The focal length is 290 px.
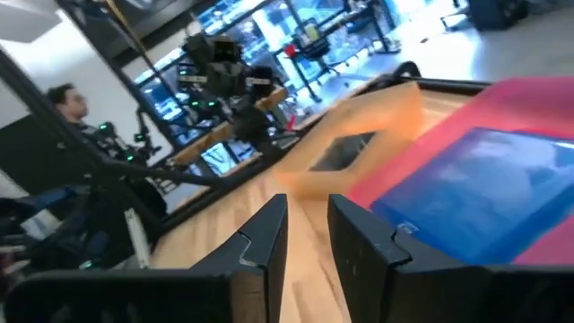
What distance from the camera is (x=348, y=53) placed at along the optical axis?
463.8 centimetres

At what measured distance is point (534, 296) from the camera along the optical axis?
3.5cm

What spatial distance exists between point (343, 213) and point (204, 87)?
51.1 cm

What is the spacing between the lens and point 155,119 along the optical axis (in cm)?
245.0

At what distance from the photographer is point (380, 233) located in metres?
0.07

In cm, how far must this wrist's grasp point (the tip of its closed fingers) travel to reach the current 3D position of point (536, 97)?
37.1

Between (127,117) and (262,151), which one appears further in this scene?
(127,117)

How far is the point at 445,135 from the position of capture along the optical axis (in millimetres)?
383

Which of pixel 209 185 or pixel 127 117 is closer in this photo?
pixel 209 185

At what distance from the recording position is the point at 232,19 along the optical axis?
4.36 meters

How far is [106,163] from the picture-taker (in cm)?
68.7

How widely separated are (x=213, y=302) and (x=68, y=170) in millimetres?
3730

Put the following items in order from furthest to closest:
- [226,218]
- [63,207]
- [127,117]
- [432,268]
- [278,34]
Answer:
[278,34], [127,117], [63,207], [226,218], [432,268]

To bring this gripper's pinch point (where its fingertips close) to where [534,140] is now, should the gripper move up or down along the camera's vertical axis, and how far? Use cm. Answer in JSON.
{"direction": "up", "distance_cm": 4.1}

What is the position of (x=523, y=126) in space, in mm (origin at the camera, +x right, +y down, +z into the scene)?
(288, -43, 351)

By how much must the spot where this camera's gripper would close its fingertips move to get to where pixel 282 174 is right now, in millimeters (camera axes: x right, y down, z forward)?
(-17, 3, 394)

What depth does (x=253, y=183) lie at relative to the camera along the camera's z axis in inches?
28.09

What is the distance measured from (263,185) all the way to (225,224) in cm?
12.3

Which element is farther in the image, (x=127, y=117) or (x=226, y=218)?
(x=127, y=117)

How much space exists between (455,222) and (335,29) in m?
4.77

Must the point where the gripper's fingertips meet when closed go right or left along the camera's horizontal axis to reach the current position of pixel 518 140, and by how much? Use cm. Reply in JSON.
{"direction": "right", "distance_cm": 24.2}

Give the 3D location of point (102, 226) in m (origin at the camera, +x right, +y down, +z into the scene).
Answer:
(-0.558, 0.197, 0.886)

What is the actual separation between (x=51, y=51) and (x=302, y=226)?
139.94 inches

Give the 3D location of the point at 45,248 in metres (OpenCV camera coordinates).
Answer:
(-0.569, 0.204, 0.685)

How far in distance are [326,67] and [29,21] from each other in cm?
362.6

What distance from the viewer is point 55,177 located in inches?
116.72

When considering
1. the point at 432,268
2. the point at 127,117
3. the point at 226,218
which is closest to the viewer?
the point at 432,268
